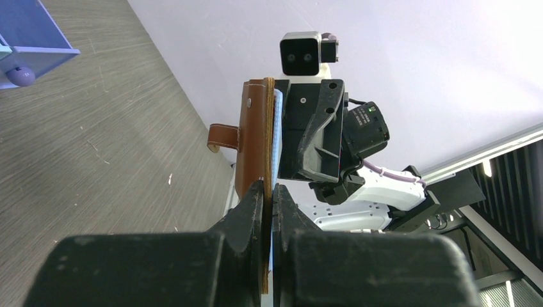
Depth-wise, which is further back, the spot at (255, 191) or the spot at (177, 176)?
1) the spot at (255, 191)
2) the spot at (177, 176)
2)
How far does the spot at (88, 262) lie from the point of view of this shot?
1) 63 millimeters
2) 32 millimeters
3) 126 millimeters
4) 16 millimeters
2)
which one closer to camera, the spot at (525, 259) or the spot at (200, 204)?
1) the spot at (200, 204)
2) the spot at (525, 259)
1)
